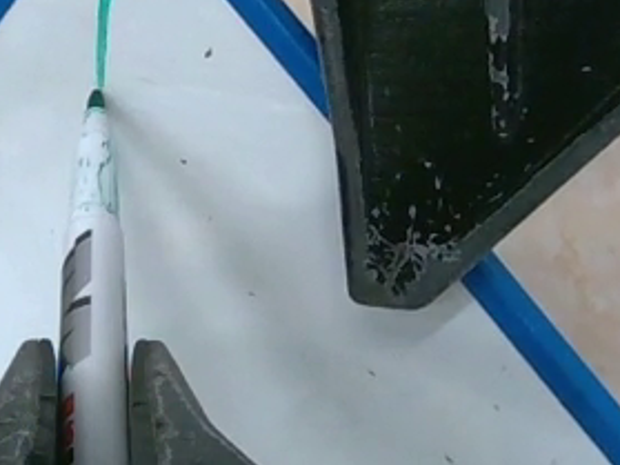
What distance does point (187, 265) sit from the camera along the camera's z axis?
18.9 centimetres

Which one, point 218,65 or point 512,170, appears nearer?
point 512,170

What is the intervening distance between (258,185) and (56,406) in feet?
0.25

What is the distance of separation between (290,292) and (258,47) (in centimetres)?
4.6

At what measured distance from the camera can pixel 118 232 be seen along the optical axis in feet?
0.49

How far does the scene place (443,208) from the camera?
0.476ft

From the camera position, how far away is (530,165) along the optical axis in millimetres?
138

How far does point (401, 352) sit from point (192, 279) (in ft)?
0.14

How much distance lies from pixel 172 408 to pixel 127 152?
0.09 meters

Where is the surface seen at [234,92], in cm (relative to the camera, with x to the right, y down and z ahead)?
(-1.3, -2.4, 16.6)

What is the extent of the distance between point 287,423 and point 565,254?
19.3 centimetres

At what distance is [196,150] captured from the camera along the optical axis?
0.18 m

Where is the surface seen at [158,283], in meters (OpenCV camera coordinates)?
(-0.031, 0.010, 0.194)

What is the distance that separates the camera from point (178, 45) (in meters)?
0.17

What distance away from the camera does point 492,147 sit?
138 millimetres

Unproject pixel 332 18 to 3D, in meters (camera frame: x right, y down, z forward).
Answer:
(0.002, -0.029, 0.133)

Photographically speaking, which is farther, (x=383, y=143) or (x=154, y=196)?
(x=154, y=196)

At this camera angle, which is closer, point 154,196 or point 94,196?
point 94,196

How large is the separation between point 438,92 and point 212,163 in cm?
5.3

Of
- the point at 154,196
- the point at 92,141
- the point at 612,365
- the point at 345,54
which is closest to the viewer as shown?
the point at 345,54

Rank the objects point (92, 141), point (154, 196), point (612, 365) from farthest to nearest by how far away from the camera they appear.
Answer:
point (612, 365) → point (154, 196) → point (92, 141)

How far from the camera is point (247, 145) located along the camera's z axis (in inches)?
6.70

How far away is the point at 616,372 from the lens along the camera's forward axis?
36.0 cm
